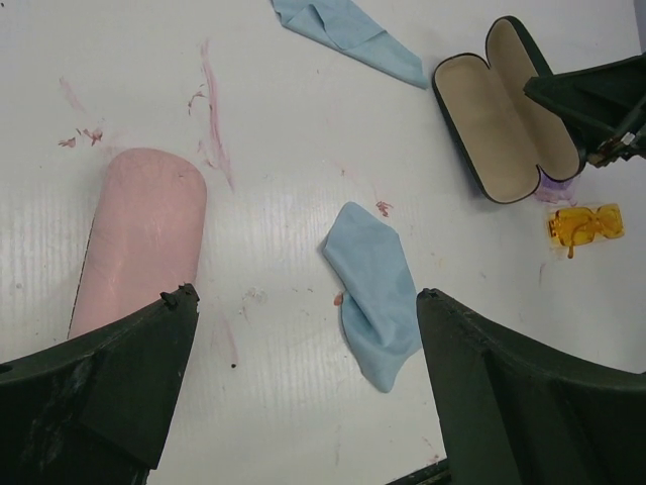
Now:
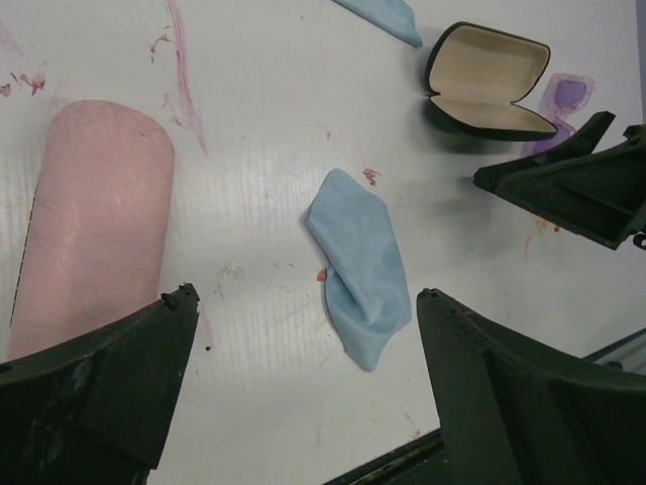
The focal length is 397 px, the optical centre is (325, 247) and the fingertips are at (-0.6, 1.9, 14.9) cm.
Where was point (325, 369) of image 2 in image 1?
[342, 389]
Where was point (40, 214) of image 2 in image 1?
[96, 243]
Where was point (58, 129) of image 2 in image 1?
[112, 173]
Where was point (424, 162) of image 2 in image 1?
[435, 194]
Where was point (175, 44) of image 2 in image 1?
[208, 99]
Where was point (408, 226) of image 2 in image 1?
[420, 254]
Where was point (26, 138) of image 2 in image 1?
[86, 181]
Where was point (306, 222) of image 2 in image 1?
[323, 251]
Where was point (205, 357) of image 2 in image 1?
[231, 374]
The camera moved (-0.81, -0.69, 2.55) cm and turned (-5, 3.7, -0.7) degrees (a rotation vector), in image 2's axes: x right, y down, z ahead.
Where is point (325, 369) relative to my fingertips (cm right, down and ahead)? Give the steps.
Match in image 1: (342, 389)
Lens distortion: small
Corrected for the turn = (342, 389) rotated by (5, -3.7, 0.7) degrees = (315, 351)
Parallax in y = 351 − 369 = -18 px
Pixels from centre = 351 − 247 = 104 px
Depth = (focal length × move down − pixels from centre × move ahead) ÷ parallax = (397 × (-0.69) − 104 × 2.55) ÷ (-18) = (-273.93 − 265.2) ÷ (-18) = -539.13 ÷ (-18) = 30.0 cm
Right of the camera = (x − centre x) × depth ÷ focal length = (325 − 325) × 30.0 ÷ 397 = 0.0 cm
Down from the camera = (y − centre y) × depth ÷ focal length = (369 − 247) × 30.0 ÷ 397 = 9.2 cm
Offset = (right, down, depth) − fingertips = (0.0, 9.2, 30.0) − (-0.6, 1.9, 14.9) = (0.6, 7.3, 15.1) cm
Between the fingers? no
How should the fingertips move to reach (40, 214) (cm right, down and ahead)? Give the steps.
Match in image 1: (96, 243)
Lens distortion: small
Corrected for the turn = (96, 243) rotated by (5, -3.7, 0.7) degrees = (59, 204)
Parallax in x = 59 − 40 = 19 px
Pixels from centre = 59 − 325 = -266 px
Depth = (focal length × move right − pixels from centre × move ahead) ÷ parallax = (397 × (-0.81) − (-266) × 2.55) ÷ 19 = (-321.57 − (-678.3)) ÷ 19 = 356.73 ÷ 19 = 18.8 cm
Right of the camera ≈ -13.7 cm
Down from the camera ≈ -1.6 cm
Offset = (right, down, depth) − fingertips = (-13.7, -1.6, 18.8) − (-0.6, 1.9, 14.9) = (-13.1, -3.5, 3.9) cm
Between the fingers? no
